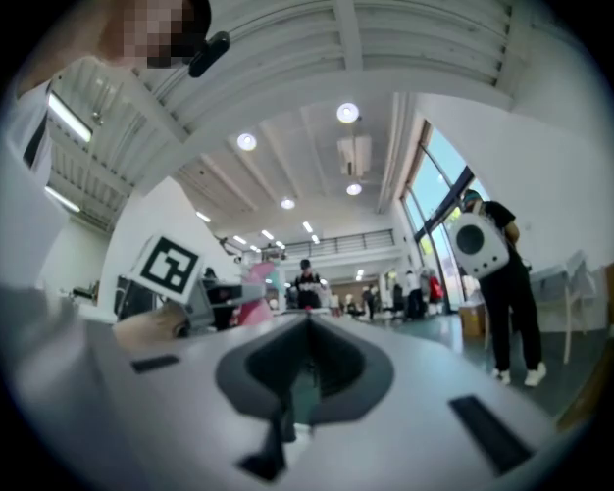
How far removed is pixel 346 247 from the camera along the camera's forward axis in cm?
614.3

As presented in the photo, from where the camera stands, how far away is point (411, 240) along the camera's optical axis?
4.49 meters

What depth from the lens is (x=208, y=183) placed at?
5.62 m

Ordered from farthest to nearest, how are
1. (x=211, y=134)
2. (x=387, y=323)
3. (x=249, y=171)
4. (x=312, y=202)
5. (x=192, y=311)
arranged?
(x=312, y=202)
(x=249, y=171)
(x=387, y=323)
(x=211, y=134)
(x=192, y=311)

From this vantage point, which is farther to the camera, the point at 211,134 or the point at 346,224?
the point at 346,224

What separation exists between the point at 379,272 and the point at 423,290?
3.21 m

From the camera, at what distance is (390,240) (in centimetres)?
570.6

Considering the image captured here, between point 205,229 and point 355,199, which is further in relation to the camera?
point 355,199

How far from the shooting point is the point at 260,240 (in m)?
7.55

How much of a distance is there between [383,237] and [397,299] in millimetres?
2794

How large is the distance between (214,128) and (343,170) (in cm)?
456.5

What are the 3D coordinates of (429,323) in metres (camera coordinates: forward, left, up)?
(2.562, -2.793, -1.831)

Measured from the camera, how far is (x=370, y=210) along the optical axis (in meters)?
6.24

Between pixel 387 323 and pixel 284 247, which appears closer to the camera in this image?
pixel 387 323

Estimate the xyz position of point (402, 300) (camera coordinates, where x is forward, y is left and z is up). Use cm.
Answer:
(388.1, -291.3, -170.0)

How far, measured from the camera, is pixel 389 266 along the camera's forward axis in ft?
20.54

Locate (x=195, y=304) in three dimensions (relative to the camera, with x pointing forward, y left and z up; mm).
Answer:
(145, 132, -70)

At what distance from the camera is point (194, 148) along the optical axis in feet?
3.94

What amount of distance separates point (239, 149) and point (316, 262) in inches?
209.63

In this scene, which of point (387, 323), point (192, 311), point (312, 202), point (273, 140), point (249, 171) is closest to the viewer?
point (192, 311)

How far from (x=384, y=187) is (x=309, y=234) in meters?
3.87

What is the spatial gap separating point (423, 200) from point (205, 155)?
7752mm

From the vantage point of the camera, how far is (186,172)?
486.3cm
